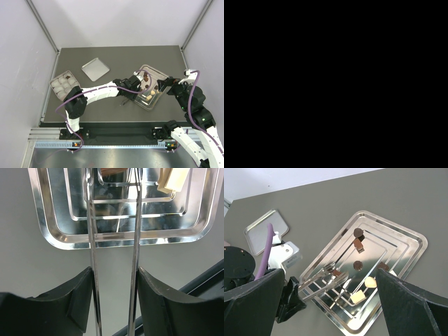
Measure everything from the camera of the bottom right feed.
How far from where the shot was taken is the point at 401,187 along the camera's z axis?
557 millimetres

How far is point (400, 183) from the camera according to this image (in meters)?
0.570

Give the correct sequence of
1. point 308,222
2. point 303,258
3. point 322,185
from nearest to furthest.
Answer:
1. point 303,258
2. point 308,222
3. point 322,185

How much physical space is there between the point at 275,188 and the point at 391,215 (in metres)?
0.603

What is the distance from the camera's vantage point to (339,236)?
1.753 ft

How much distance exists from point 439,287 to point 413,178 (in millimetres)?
402

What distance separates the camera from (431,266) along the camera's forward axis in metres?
0.406

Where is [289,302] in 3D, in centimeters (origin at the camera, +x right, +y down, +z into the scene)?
(-9.2, 10.2, 30.5)

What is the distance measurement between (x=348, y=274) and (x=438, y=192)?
399 mm

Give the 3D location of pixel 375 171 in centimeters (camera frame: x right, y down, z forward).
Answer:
(16.6, -34.0, 63.9)

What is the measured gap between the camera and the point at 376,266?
452mm

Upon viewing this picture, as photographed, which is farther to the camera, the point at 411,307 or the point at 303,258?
the point at 303,258

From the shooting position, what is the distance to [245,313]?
0.266 ft

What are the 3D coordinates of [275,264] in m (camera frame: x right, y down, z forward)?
(-0.108, 0.022, 0.273)

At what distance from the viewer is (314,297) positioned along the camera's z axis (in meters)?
0.456

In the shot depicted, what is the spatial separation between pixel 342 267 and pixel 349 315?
5.51 inches

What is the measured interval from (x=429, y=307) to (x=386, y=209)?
514mm

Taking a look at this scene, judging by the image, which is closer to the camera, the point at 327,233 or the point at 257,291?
the point at 257,291

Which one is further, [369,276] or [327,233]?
[327,233]

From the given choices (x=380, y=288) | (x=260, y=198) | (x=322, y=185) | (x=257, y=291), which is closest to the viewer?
(x=257, y=291)

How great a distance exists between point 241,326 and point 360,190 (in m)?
0.624

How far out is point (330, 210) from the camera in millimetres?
613

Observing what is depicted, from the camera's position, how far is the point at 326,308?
0.435m
